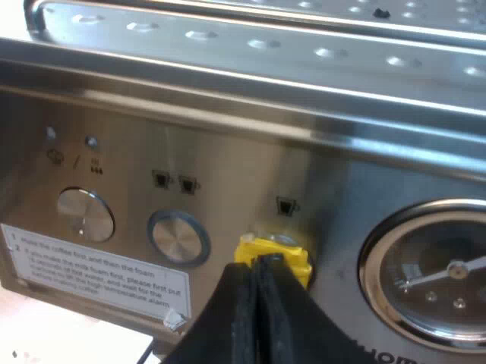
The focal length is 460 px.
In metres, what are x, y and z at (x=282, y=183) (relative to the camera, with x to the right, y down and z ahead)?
(0.008, -0.002, 0.114)

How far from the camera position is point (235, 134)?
0.111 m

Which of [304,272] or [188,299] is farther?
[188,299]

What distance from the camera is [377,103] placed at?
0.100m

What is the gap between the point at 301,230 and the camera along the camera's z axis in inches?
4.72

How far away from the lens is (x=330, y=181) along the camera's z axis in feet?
0.360

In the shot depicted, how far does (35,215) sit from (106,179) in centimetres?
4.1

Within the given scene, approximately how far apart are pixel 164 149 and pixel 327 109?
0.146ft

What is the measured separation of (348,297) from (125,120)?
76 millimetres

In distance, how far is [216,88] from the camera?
108 millimetres

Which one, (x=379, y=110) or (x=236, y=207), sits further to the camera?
(x=236, y=207)

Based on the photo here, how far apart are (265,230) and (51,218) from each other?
0.243ft

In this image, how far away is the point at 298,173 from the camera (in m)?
0.111

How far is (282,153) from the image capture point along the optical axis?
11.0 centimetres

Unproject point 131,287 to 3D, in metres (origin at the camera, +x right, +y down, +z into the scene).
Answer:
(-0.041, 0.034, 0.161)

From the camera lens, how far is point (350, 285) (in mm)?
124

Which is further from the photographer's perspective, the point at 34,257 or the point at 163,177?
the point at 34,257
